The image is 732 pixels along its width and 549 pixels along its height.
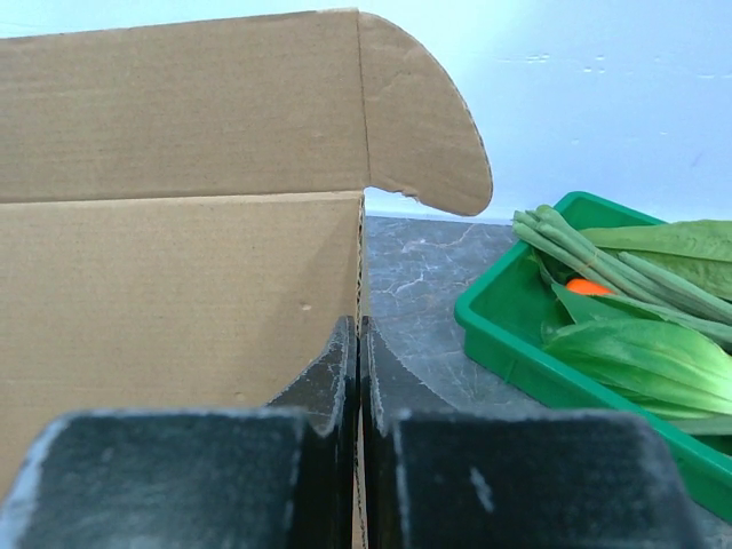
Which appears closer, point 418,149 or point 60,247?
point 418,149

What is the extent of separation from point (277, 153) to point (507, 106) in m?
0.409

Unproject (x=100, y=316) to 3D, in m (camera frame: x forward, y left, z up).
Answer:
(0.183, 0.109, -0.017)

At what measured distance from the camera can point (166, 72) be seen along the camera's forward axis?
14.3 centimetres

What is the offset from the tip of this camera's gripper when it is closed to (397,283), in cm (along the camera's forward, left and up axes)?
(32.7, -3.8, 1.0)

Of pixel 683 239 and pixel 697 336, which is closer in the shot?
pixel 697 336

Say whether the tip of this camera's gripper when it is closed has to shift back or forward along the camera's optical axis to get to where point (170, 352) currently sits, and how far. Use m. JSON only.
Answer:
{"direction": "forward", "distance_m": 0.037}

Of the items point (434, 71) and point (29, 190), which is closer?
point (434, 71)

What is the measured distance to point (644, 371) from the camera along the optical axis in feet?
1.027

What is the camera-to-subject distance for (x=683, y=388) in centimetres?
30.8

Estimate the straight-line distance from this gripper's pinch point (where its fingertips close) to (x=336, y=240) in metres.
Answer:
0.036

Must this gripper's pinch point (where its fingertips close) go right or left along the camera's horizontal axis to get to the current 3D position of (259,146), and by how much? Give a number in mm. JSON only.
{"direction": "left", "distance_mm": 34}

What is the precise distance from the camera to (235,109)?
14.7cm

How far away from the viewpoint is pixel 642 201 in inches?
21.47

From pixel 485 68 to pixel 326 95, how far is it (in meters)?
0.385

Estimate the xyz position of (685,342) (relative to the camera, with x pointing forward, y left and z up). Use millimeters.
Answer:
(312, -227, -47)

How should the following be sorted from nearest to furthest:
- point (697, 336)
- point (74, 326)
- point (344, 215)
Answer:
point (344, 215), point (74, 326), point (697, 336)

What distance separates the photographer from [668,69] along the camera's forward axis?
0.446m

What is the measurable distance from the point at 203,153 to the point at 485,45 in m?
0.394

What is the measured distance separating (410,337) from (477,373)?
0.227ft

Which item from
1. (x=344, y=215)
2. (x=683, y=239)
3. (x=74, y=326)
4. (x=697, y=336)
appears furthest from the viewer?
(x=683, y=239)

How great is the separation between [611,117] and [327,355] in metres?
0.503

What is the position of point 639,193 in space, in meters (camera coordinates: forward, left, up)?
(0.539, -0.336, 0.099)

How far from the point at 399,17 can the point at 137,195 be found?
0.378m

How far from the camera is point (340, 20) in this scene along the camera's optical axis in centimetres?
12.9

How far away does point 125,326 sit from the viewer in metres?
0.184

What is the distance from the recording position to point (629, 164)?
0.515m
